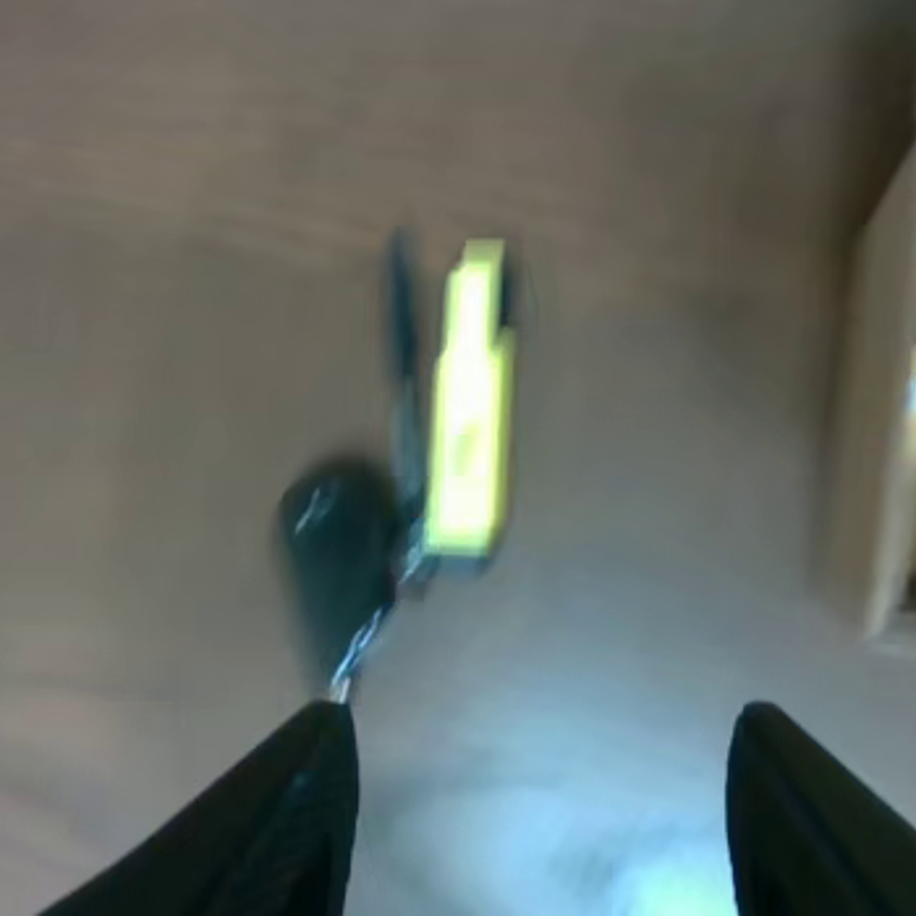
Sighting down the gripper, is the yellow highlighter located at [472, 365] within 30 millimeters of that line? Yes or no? no
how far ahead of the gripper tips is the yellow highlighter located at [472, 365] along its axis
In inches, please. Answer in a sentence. Looking down the gripper's axis, the fingertips are behind the yellow highlighter located at [472, 365] by 9.0 inches.
